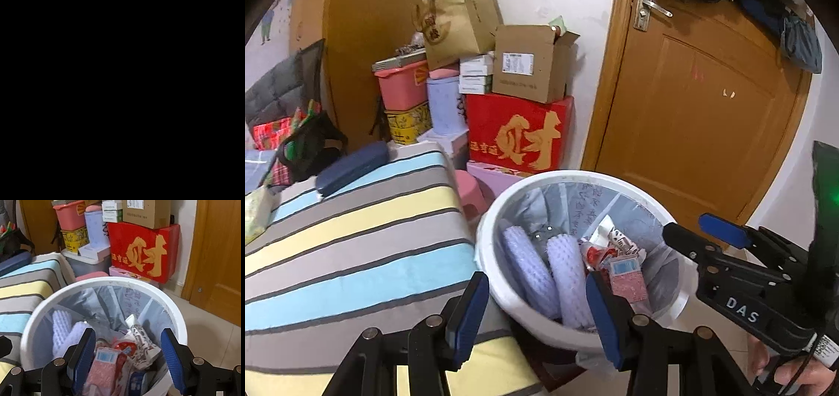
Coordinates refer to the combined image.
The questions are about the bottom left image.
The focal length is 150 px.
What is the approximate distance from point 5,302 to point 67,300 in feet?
0.50

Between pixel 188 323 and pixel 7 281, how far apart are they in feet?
2.80

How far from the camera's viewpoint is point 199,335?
2.383 feet

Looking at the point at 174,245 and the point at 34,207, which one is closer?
the point at 174,245

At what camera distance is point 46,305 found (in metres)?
0.24

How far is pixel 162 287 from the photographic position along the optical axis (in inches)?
39.05

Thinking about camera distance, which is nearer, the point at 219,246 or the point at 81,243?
the point at 219,246

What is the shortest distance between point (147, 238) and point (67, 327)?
629 millimetres

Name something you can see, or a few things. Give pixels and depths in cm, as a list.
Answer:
- pink carton (103, 371): 16.5 cm
- grey bin liner (105, 300): 30.7 cm

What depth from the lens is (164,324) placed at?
0.23 meters

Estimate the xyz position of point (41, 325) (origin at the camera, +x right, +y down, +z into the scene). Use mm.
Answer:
(-130, 46, 225)

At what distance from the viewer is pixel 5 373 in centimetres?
15.0

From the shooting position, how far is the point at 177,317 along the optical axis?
0.656 feet

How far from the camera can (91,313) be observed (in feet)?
1.04

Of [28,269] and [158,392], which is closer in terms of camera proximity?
[158,392]

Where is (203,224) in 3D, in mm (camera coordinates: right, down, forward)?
(395, -352, 593)

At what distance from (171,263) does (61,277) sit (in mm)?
602

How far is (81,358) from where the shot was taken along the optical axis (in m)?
0.08
